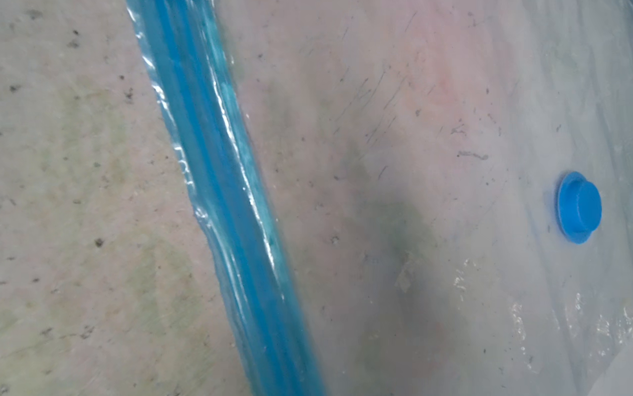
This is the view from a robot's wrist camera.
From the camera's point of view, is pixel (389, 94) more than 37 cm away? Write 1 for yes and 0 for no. 0
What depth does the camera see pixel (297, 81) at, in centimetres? approximately 16.5 cm
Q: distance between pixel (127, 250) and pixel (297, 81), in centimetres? approximately 9.8 cm
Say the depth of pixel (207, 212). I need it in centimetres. approximately 14.1 cm
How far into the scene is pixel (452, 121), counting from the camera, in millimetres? approximately 205 mm
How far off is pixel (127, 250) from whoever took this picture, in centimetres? approximately 12.9 cm
